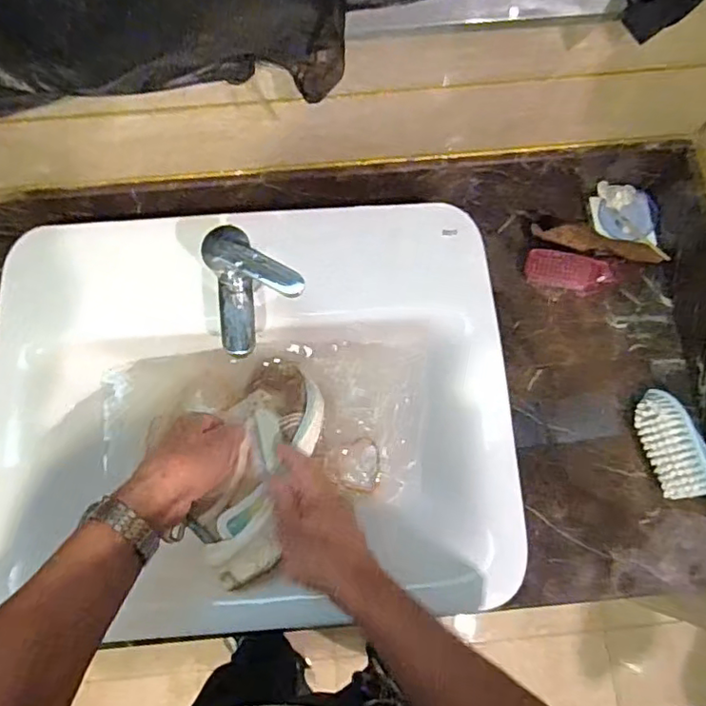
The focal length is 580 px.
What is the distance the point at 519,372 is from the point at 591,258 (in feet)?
0.590

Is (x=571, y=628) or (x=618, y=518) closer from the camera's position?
(x=618, y=518)

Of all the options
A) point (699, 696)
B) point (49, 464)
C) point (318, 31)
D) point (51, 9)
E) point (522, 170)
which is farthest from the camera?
point (699, 696)

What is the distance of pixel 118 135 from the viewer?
64.1 cm

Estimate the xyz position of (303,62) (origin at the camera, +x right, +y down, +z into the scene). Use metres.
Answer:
(-0.042, -0.242, 0.487)

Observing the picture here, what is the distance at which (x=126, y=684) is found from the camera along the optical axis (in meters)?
1.324

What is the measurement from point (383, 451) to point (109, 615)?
35.4cm

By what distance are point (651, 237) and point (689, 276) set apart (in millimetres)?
76

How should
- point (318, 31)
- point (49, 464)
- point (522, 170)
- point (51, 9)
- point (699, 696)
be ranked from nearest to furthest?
point (51, 9) < point (318, 31) < point (49, 464) < point (522, 170) < point (699, 696)

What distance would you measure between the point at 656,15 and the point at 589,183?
0.340 meters

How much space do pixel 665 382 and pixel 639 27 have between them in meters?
0.453

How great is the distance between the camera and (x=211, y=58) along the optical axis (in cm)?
46.7

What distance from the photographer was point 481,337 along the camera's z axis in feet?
2.181

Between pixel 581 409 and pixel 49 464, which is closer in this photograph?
pixel 49 464

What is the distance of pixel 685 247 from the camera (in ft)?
2.445

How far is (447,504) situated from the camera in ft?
2.107

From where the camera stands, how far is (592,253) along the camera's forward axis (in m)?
0.777

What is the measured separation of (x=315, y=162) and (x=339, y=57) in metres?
0.229

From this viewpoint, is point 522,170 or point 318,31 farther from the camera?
point 522,170

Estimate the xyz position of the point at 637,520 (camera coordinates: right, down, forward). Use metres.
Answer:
(0.342, 0.202, 0.700)

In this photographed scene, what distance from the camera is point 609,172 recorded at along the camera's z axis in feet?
2.484

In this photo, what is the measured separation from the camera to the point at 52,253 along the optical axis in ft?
2.273

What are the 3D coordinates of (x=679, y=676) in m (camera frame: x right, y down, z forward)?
(0.704, 0.696, 1.247)
